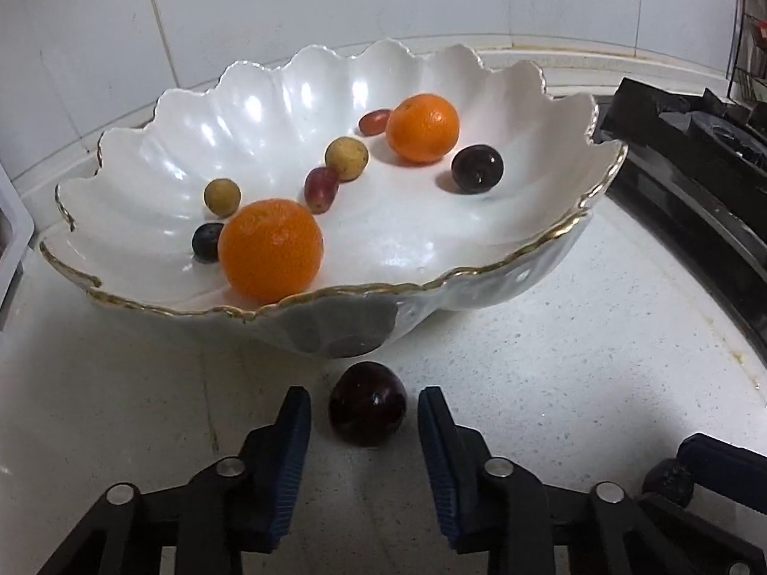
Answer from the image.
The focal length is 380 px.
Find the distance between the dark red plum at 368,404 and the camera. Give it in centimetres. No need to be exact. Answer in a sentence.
The camera is separated from the dark red plum at 368,404 by 11 cm.
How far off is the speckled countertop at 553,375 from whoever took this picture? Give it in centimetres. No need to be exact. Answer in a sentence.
The speckled countertop at 553,375 appears at a camera distance of 13 cm.
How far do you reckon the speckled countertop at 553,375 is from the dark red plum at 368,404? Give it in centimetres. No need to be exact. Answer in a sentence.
The estimated distance from the dark red plum at 368,404 to the speckled countertop at 553,375 is 8 cm.
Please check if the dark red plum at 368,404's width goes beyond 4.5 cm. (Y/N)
N
